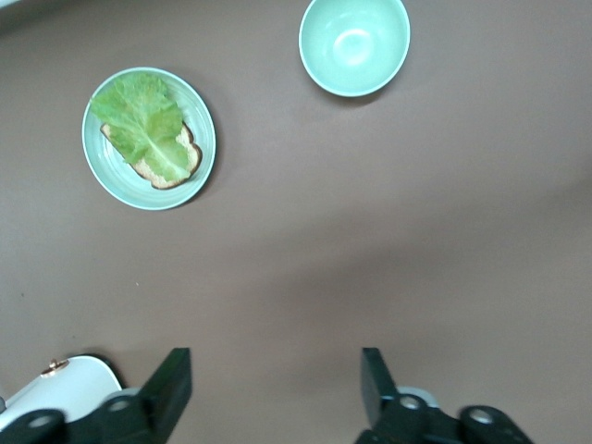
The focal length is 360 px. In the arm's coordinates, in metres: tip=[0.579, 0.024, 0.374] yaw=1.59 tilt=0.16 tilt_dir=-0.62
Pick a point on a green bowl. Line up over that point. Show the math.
Green bowl: at (352, 41)
Going straight down, the gripper lands at: (317, 212)
Error right in the image ~ 0.051 m
Error up in the image ~ 0.231 m
Image right, in the arm's axes = (cos(yaw), sin(yaw)) = (cos(1.59), sin(1.59)) = (-0.019, 1.000)
Image up, in the arm's axes = (-sin(yaw), cos(yaw)) = (-1.000, -0.019)
Move = error right * image right + error up * image up = 0.051 * (-0.019, 1.000) + 0.231 * (-1.000, -0.019) = (-0.232, 0.047) m
Goal = tip + move = (0.579, 0.024) + (-0.232, 0.047) = (0.347, 0.071) m
Length of the move = sqrt((-0.232)**2 + 0.047**2) = 0.237 m
Lined up before the move (within 0.02 m)? 0.237 >= 0.02, so no
